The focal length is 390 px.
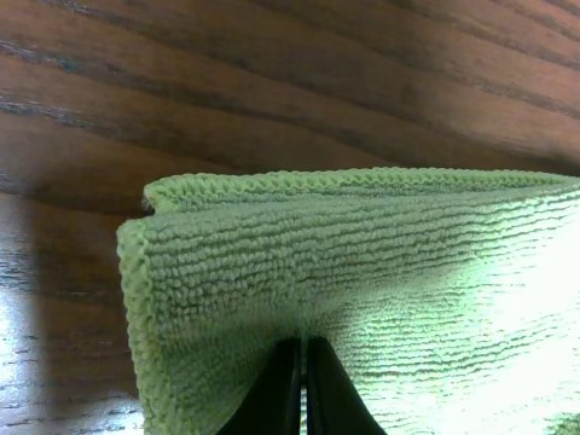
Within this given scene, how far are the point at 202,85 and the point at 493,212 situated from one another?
2.91 inches

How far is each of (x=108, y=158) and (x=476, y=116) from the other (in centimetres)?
9.1

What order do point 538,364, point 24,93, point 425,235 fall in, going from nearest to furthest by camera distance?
1. point 24,93
2. point 425,235
3. point 538,364

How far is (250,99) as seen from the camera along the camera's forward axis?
0.083m

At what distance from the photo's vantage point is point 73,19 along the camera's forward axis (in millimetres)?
70

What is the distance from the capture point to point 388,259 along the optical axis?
89 mm

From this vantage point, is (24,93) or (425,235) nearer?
(24,93)

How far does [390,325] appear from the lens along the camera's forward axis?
96mm

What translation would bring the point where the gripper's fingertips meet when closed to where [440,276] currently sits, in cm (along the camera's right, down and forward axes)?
(3.5, -1.9, 0.0)

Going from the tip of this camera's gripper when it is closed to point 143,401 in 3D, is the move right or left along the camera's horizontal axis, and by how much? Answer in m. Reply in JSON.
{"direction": "left", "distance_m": 0.033}

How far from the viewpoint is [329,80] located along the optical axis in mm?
88

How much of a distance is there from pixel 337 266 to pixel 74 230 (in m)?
0.054

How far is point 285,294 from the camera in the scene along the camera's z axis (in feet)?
0.275

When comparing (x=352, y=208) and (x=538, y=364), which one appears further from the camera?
(x=538, y=364)

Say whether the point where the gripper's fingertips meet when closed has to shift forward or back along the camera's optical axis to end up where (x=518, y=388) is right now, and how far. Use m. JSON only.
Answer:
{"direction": "forward", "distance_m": 0.021}

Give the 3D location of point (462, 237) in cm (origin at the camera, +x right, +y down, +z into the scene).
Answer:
(4.2, 0.5, 9.3)

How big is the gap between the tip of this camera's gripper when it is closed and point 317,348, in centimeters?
1.3

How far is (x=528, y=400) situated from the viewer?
0.120 metres

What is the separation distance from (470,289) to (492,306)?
0.034 feet

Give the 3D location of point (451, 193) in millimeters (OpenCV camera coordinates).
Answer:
(40, -6, 97)

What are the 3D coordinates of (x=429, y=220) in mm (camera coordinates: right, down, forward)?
(32, 1, 90)

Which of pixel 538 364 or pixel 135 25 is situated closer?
pixel 135 25

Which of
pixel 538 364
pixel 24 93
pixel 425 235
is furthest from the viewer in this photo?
pixel 538 364

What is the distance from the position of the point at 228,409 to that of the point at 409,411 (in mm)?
50

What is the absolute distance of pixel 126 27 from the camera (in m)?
0.073

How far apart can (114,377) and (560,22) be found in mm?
147

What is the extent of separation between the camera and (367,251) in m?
0.087
